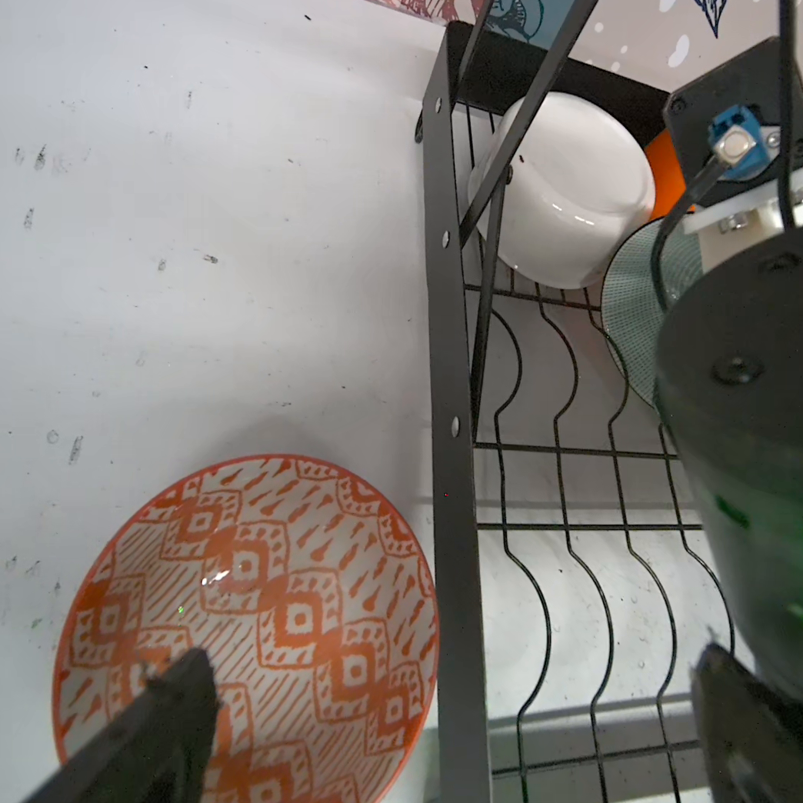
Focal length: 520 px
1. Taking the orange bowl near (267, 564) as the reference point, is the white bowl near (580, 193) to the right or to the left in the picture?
Right
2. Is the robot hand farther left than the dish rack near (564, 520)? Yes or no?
Yes
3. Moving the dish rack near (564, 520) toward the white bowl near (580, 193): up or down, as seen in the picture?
Up
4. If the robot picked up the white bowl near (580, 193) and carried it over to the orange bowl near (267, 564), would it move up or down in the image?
Down
